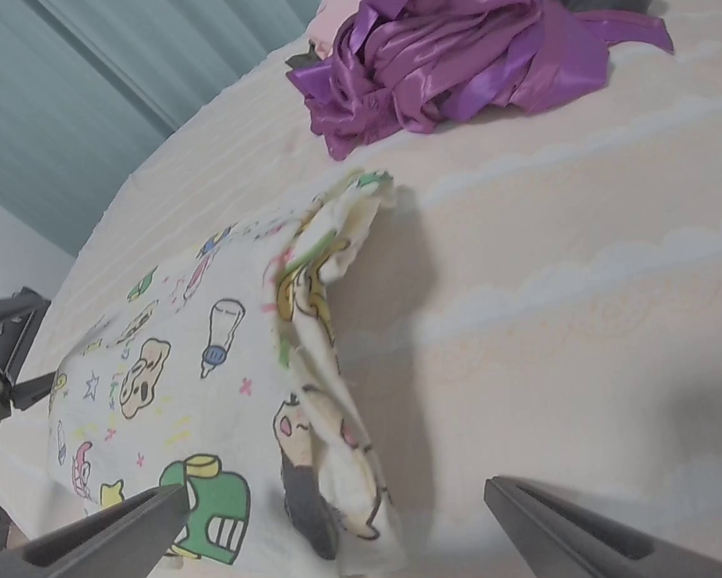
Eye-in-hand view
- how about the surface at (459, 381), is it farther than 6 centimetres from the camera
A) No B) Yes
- B)
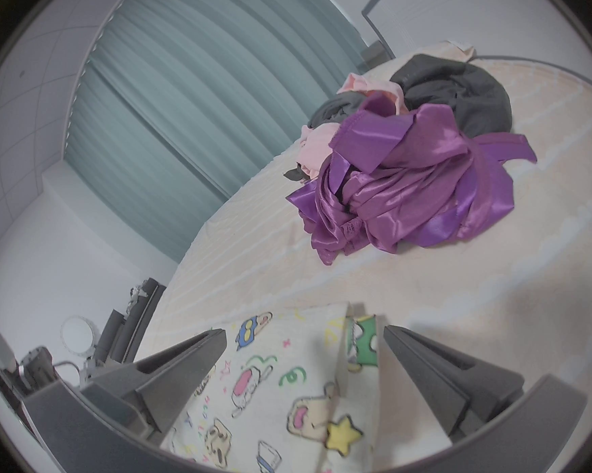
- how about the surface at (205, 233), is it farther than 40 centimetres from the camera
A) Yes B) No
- A)
